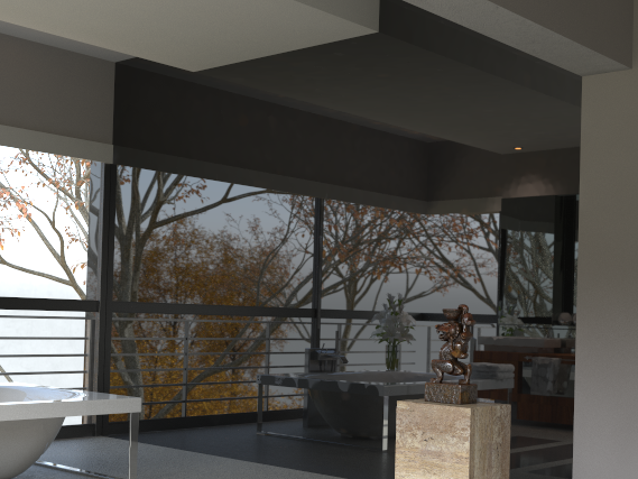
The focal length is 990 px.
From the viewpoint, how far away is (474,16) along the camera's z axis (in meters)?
4.36

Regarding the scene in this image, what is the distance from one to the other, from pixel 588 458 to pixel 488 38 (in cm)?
238

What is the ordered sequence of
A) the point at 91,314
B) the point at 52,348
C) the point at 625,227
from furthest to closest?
the point at 91,314
the point at 52,348
the point at 625,227

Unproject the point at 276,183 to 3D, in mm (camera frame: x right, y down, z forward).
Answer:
(-291, -377, 6753)

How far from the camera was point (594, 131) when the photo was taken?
5303 millimetres

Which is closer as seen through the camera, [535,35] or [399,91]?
[535,35]

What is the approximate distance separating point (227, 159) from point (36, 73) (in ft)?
5.43

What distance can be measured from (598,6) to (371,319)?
2.26 m

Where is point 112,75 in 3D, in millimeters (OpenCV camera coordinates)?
(-1658, -1312, 7983)

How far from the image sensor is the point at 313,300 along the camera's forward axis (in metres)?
6.46

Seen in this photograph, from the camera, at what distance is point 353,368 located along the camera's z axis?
6.20 meters

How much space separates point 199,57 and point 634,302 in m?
3.45

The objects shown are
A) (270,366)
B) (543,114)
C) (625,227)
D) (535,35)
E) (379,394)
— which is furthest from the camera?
(270,366)

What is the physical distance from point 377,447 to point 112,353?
2663 millimetres

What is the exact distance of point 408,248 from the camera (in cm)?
600

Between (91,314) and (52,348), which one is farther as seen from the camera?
(91,314)

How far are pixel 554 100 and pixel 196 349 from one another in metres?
3.12

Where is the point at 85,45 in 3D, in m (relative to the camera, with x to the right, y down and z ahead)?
(-1.76, -1.46, 7.52)

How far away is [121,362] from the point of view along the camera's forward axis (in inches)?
303

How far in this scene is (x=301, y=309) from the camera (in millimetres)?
6522

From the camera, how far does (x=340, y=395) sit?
20.5 feet

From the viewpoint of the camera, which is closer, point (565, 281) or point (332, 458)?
point (565, 281)

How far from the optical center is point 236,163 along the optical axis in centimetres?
702
